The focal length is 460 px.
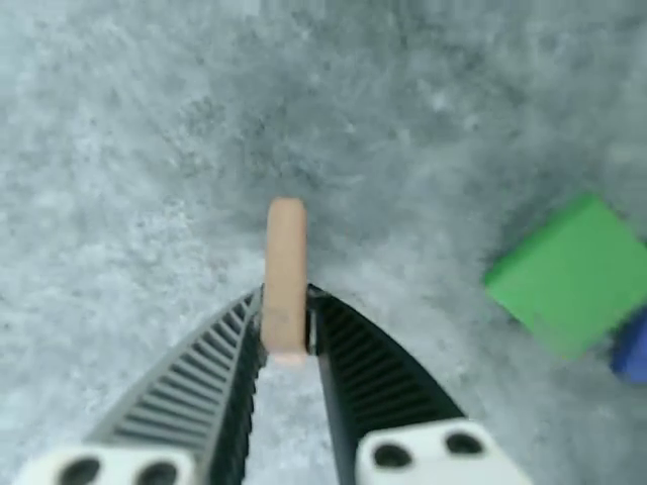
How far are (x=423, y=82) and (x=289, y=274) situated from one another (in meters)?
0.07

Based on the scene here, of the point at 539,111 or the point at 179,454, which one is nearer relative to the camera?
the point at 179,454

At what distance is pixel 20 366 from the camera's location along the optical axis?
0.533 feet

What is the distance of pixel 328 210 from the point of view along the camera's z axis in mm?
144

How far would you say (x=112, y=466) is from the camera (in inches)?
2.74

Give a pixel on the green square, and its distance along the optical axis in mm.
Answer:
(572,275), 132 mm

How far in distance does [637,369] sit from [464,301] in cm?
5.5

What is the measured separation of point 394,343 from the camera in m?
0.11

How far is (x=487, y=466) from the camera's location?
0.232ft

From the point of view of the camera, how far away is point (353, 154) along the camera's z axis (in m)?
0.14

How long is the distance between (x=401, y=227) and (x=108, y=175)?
0.303 ft

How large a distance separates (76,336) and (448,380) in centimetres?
13.1

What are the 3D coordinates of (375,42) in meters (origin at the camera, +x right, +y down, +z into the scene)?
(0.017, -0.054, 0.127)

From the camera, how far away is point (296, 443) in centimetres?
17.5

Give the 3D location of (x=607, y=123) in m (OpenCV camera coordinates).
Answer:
(0.084, -0.033, 0.132)

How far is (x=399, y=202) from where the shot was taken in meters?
0.14

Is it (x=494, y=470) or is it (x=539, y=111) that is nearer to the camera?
(x=494, y=470)
